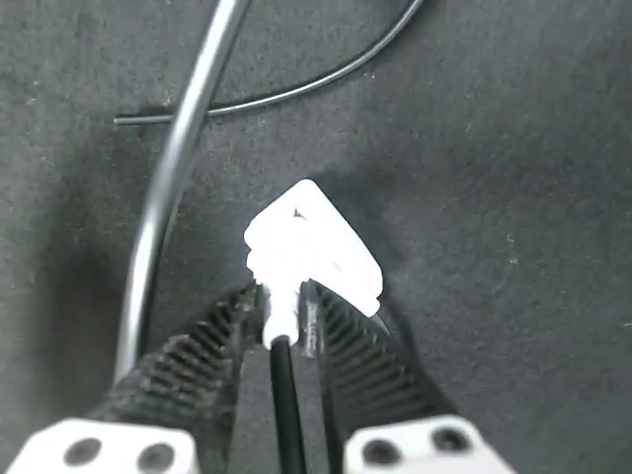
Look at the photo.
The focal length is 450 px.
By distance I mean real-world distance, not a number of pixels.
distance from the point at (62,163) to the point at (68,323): 2.9 inches
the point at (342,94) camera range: 6.0 inches
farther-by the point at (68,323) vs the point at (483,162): 1.6 inches
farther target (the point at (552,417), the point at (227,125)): The point at (552,417)
